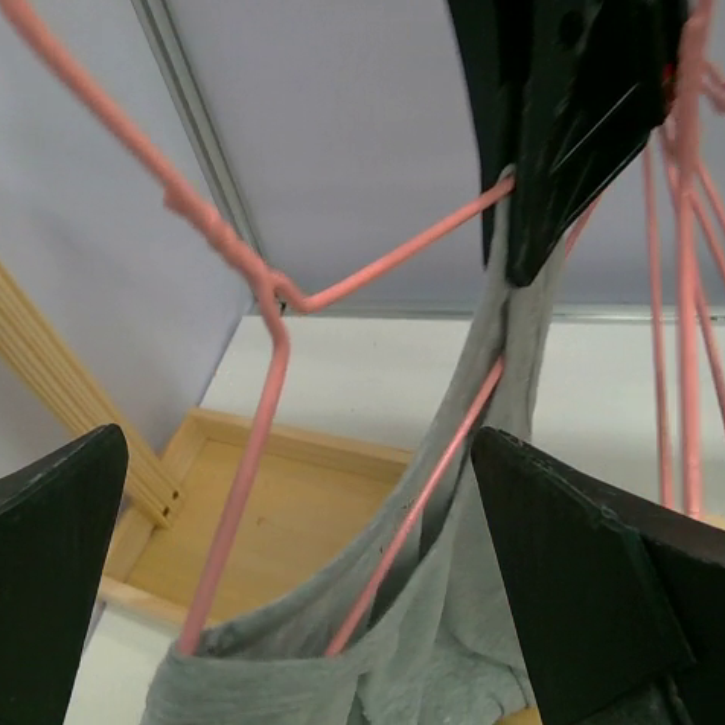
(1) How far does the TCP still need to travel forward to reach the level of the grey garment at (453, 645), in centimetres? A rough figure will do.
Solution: Moving straight along its axis, the tool tip reaches the level of the grey garment at (453, 645) after 5 cm.
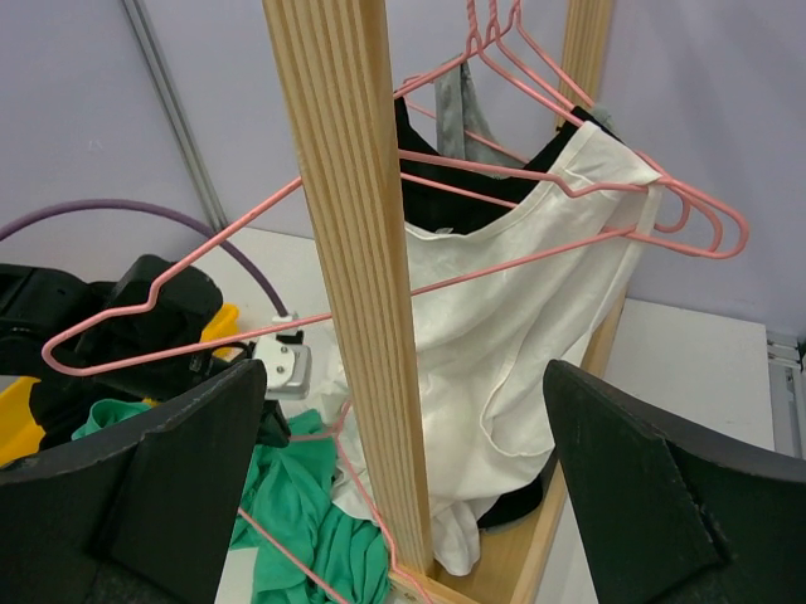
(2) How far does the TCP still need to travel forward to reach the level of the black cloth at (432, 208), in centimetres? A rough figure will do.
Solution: Moving straight along its axis, the tool tip reaches the level of the black cloth at (432, 208) after 29 cm.
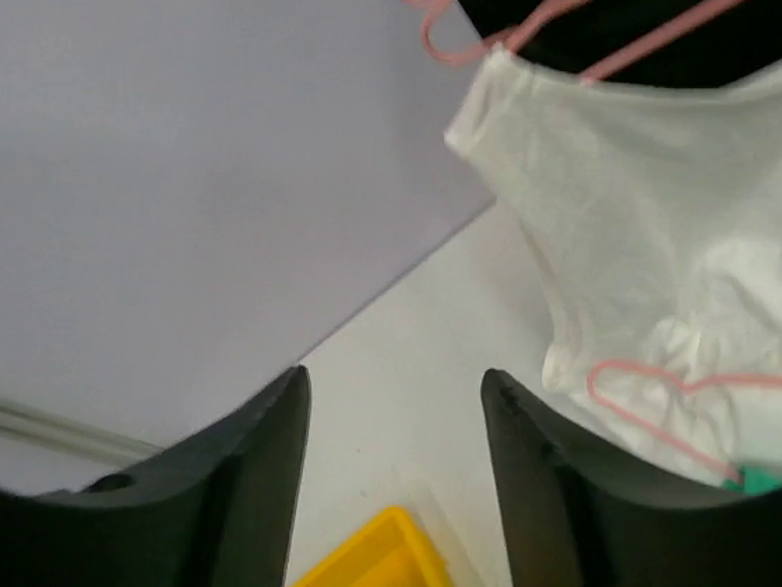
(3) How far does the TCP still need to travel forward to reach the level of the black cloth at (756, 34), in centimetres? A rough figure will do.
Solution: Moving straight along its axis, the tool tip reaches the level of the black cloth at (756, 34) after 20 cm.
